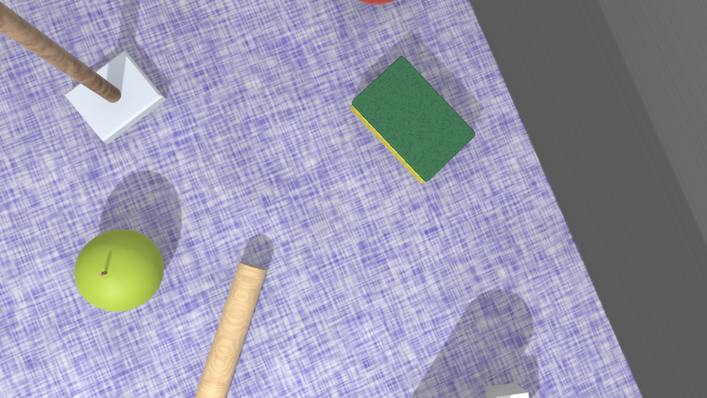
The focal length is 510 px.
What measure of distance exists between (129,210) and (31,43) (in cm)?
17.7

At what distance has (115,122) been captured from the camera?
436 mm

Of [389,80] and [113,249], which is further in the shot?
[389,80]

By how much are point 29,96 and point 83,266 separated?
0.567ft

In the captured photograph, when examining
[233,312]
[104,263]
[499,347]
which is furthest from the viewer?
[499,347]

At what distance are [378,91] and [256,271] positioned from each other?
18.9 centimetres

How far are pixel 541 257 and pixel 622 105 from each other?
20.70 inches

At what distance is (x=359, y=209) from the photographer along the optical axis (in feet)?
1.521

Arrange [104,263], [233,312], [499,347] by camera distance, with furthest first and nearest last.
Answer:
[499,347]
[233,312]
[104,263]

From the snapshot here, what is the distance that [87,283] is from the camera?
38.4cm

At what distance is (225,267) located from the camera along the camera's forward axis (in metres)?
0.450

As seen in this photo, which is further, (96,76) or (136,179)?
(136,179)

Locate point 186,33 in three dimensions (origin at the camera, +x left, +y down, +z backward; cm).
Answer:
(15.2, -15.1, -46.1)

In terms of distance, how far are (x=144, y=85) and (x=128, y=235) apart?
5.24 inches

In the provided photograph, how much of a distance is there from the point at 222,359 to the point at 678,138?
0.738 metres

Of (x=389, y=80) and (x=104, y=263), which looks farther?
(x=389, y=80)

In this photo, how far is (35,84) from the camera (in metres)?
0.447

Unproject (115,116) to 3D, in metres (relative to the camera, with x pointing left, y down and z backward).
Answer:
(0.205, -0.071, -0.436)

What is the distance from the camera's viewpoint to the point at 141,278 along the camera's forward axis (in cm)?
39.3

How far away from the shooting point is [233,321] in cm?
42.3

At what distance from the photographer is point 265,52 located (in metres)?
0.466

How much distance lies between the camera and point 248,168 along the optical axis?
45.8 centimetres

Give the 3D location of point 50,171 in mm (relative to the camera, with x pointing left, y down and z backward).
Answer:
(265, -24, -443)
